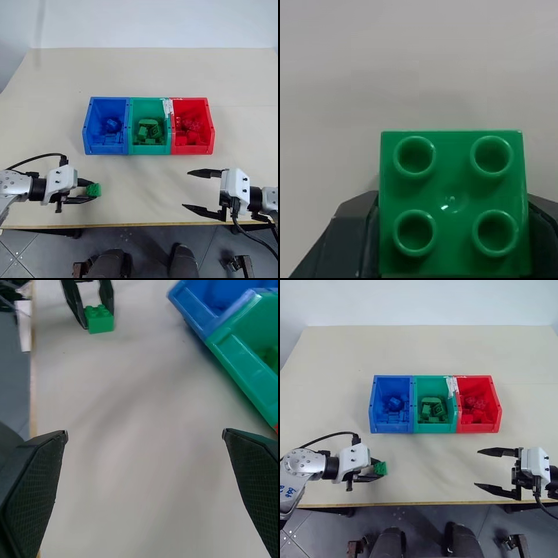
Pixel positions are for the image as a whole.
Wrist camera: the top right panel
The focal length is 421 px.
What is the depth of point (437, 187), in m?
0.089
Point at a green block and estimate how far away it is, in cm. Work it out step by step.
Pixel: (452, 203)
Edges: (379, 203), (527, 203)
Size in the image = 527 - 379 = 148 px
True size ≈ 3.1 cm
Depth = focal length × true size / size in the image = 421 × 3.1 / 148 = 8.8 cm
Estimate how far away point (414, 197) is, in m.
0.089
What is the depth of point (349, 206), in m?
0.088
